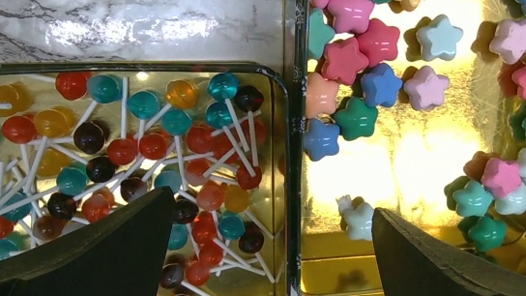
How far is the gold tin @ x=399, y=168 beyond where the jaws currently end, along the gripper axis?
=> 6.7 centimeters more.
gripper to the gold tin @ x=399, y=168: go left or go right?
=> I'm going with right.
